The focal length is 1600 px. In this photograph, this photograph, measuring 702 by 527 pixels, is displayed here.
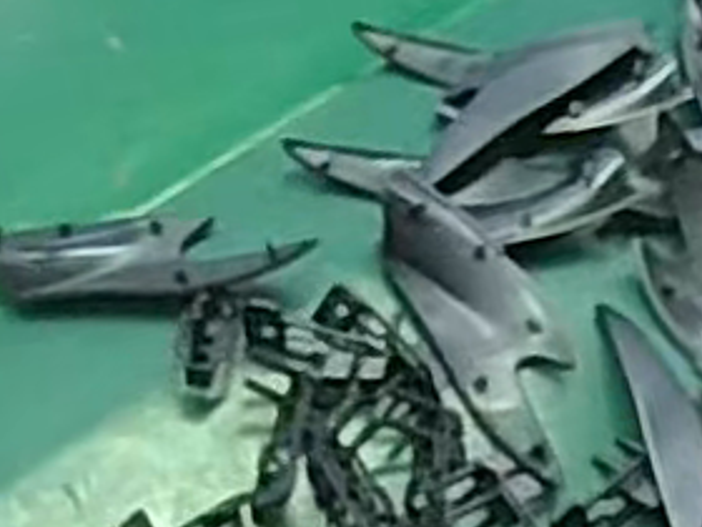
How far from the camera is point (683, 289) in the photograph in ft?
1.55

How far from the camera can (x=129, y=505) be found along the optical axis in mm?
425

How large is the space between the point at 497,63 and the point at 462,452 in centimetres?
13.6

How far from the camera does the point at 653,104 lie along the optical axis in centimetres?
49.7

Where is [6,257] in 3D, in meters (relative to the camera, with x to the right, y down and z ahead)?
(-0.096, -0.002, 0.445)

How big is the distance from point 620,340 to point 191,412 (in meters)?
0.12

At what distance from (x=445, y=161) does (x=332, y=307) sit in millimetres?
62

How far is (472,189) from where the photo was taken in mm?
488

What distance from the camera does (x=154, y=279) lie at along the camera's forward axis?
1.506 ft

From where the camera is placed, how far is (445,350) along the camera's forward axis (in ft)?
1.50

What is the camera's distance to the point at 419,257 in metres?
0.46

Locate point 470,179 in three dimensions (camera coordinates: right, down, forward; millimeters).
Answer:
(36, -25, 485)

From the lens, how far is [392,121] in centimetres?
51.9

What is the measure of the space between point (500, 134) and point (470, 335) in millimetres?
67

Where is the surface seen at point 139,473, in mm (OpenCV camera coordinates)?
(-57, 57, 429)

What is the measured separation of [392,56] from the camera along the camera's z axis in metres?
0.51

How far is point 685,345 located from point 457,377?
0.07m

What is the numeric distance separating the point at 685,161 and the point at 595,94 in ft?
0.12
